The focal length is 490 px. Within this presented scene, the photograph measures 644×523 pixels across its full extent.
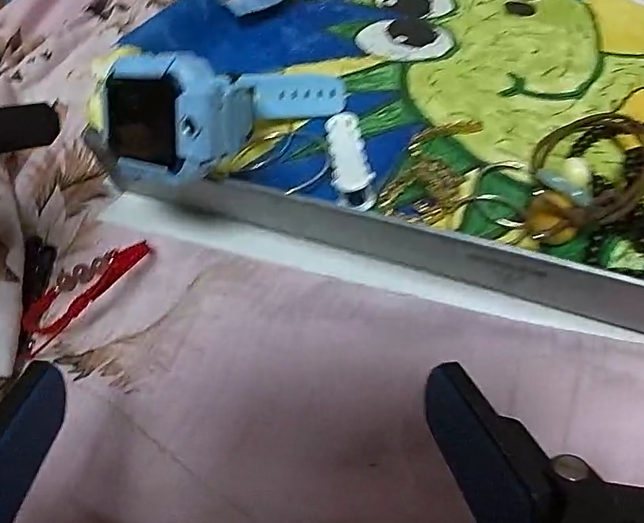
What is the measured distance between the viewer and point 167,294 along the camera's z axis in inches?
6.80

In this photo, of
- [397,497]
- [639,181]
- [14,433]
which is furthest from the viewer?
[639,181]

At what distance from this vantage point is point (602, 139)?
178mm

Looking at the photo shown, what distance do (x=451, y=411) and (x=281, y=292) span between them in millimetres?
80

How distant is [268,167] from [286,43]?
0.103 m

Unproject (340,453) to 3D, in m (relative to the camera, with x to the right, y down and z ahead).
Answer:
(0.006, 0.053, 0.129)

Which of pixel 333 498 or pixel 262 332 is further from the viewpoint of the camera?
pixel 262 332

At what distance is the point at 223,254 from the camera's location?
18.0 centimetres

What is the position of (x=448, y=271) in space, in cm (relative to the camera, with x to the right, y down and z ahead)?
(4.0, 0.3, 15.1)

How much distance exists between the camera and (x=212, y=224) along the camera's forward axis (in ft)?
0.627

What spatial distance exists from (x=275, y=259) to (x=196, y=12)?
162 mm

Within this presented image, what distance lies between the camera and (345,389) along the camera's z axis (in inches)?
5.54

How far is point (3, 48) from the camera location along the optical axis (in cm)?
33.3

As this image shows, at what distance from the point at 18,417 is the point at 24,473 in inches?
0.48

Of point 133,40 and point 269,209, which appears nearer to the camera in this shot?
point 269,209

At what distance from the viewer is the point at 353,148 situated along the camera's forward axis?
7.66 inches

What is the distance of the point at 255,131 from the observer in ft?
0.722

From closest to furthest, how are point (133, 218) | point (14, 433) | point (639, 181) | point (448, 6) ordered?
point (14, 433)
point (639, 181)
point (133, 218)
point (448, 6)

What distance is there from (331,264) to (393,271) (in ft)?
0.071

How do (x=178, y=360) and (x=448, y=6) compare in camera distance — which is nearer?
(x=178, y=360)

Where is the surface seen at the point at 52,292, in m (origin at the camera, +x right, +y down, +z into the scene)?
(-0.113, 0.014, 0.184)

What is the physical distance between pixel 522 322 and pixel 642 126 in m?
0.111

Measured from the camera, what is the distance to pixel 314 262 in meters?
0.171
